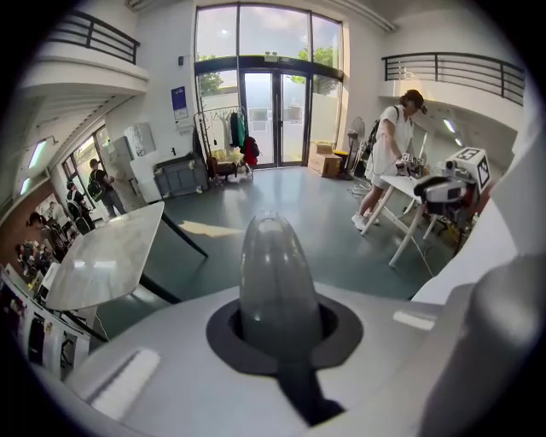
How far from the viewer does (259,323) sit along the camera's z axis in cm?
6.5

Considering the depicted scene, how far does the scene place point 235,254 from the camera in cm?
125.1

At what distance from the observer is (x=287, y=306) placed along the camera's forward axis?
6.4 cm

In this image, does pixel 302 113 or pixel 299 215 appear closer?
pixel 299 215

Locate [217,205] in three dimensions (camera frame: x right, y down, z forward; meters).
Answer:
(-0.930, -0.197, 1.997)

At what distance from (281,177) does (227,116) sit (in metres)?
1.669

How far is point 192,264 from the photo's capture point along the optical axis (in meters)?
1.149

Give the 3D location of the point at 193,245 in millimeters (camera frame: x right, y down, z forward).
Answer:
(-733, 252, 1032)

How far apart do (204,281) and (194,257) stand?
0.336 m

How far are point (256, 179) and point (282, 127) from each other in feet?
4.800

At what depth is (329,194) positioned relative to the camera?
218.2 cm

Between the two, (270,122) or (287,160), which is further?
(287,160)

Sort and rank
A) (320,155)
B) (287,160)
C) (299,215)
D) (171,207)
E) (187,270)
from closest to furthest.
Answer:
(187,270) < (299,215) < (171,207) < (320,155) < (287,160)

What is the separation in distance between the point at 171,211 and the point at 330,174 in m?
3.416

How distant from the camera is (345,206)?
188.7 centimetres

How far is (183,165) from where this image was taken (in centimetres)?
210.2

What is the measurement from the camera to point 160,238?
4.658 ft

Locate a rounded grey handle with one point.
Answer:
(275, 274)
